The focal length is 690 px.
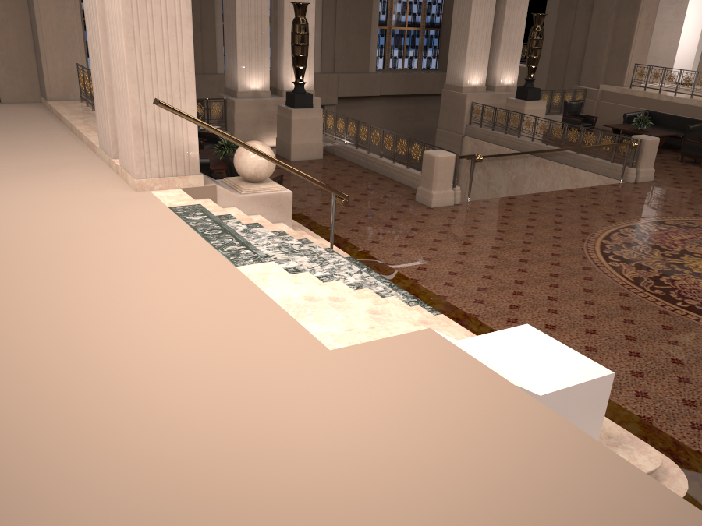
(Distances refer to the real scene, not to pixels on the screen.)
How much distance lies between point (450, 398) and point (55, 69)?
1060 cm

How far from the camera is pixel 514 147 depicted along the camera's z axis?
15.8 m

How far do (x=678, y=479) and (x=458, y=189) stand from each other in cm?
706

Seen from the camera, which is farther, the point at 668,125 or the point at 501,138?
the point at 668,125

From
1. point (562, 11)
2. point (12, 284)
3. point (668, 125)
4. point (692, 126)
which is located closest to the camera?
point (12, 284)

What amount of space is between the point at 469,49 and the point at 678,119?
17.6ft

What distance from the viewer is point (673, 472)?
4.76m

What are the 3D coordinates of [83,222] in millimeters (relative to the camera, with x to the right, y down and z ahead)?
(-2440, -363, 6333)

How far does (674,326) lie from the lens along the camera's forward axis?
7.15 m

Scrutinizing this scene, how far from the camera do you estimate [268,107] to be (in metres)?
14.5

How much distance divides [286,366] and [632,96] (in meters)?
17.1

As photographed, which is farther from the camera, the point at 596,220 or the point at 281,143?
the point at 281,143

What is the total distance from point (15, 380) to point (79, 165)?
5177mm

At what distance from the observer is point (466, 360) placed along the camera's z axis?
164 inches

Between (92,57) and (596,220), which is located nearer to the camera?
(92,57)

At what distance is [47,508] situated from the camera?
2766 millimetres

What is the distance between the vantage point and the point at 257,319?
15.0 feet

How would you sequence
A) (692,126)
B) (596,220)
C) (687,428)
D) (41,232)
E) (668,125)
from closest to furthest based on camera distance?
(687,428) < (41,232) < (596,220) < (692,126) < (668,125)

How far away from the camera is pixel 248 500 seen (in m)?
2.87

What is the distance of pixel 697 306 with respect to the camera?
7.70 m

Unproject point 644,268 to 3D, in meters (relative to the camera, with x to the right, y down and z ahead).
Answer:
(3.75, 0.07, 8.81)

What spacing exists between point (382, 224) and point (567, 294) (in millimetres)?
3103

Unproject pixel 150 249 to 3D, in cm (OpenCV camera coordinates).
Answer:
(-167, -11, 574)
